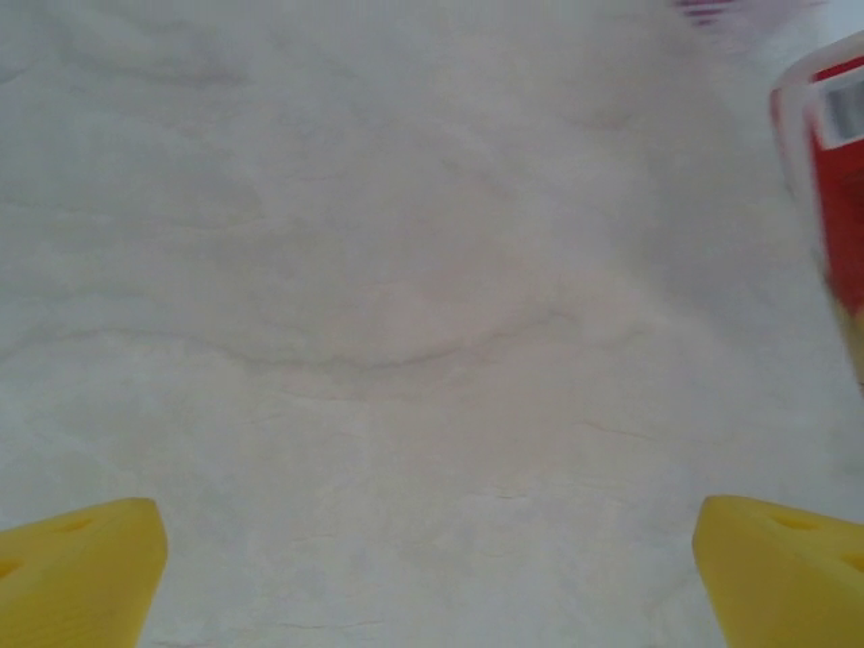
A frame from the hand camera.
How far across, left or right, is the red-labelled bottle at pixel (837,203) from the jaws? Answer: 12.4 cm right, roughly.
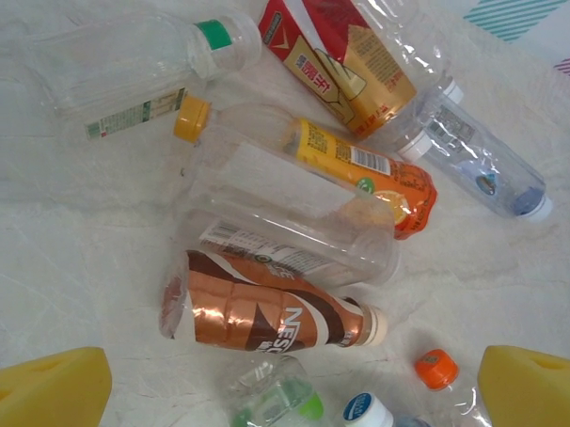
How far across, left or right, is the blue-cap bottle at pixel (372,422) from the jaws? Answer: 5.4 cm right, roughly.
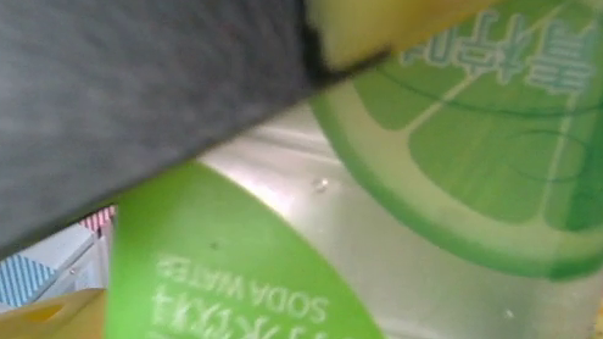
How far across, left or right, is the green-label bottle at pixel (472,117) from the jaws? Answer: 1.7 cm right, roughly.
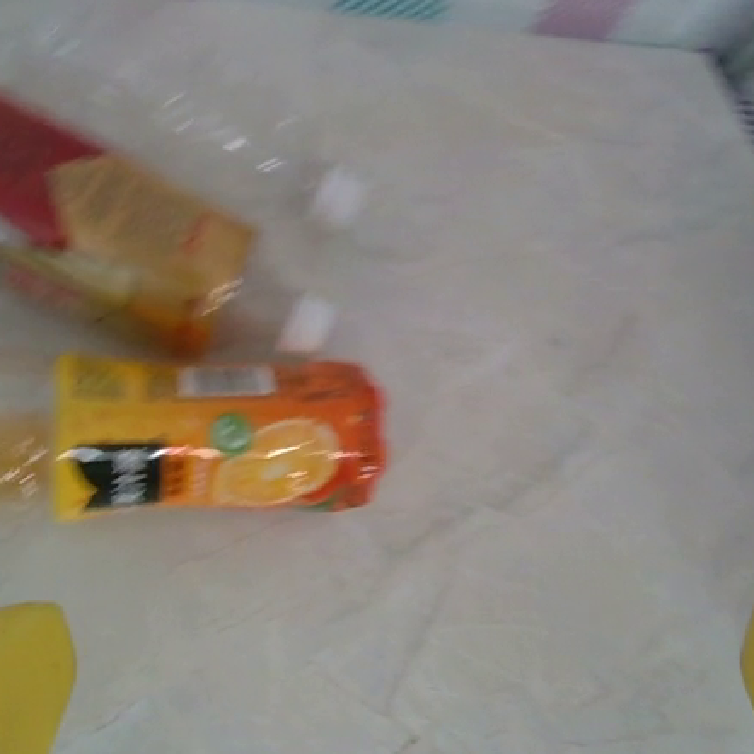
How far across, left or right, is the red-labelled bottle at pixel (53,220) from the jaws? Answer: 13.0 cm left, roughly.
